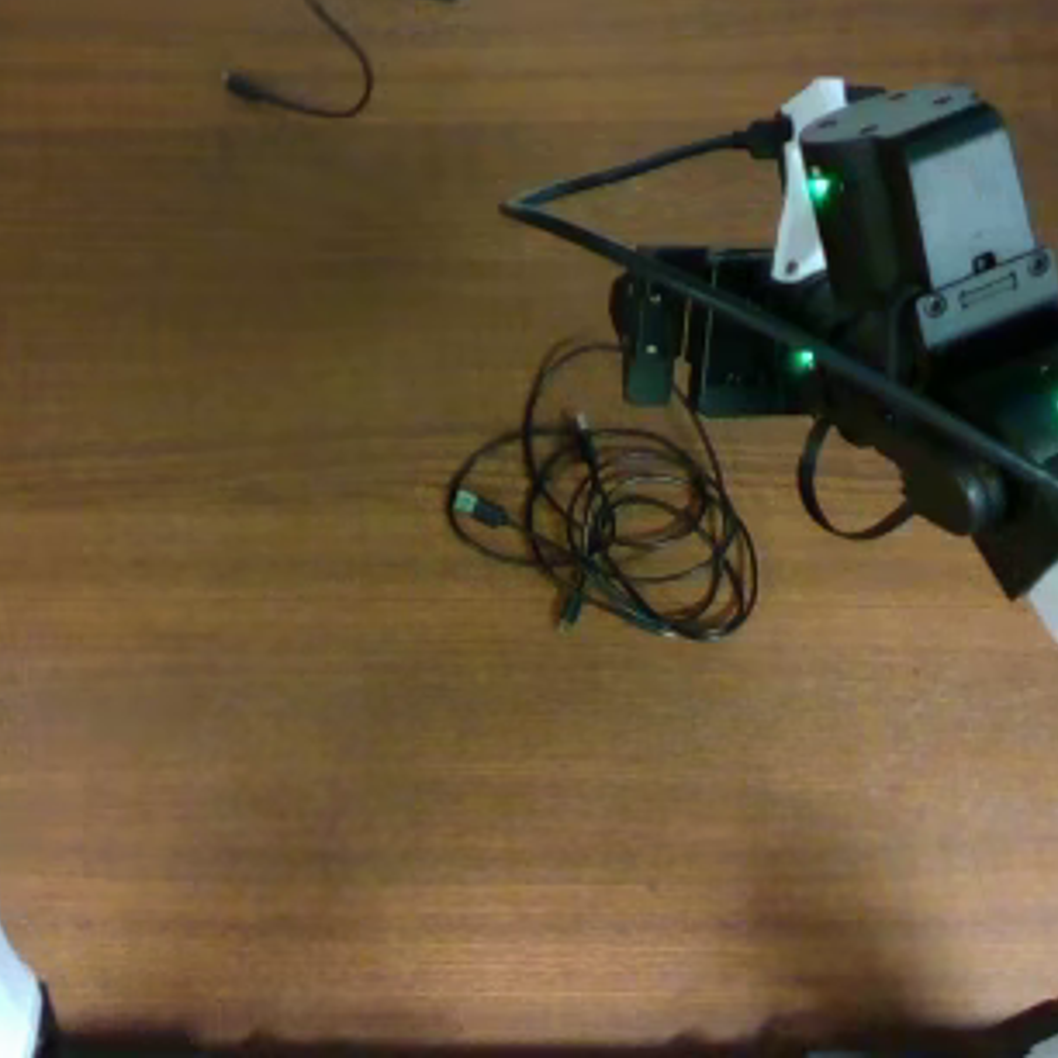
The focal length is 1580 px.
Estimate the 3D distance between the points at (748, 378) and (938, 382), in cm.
12.5
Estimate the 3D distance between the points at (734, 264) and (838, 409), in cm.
7.3
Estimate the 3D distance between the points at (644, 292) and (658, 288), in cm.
0.6
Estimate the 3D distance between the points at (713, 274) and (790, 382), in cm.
5.1
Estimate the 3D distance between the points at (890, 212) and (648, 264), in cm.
13.1
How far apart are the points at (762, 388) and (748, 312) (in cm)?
3.2
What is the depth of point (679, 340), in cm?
64.1
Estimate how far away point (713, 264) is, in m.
0.616
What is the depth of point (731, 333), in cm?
62.4
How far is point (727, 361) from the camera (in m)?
0.626
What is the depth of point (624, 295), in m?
0.691
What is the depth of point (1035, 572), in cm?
47.6
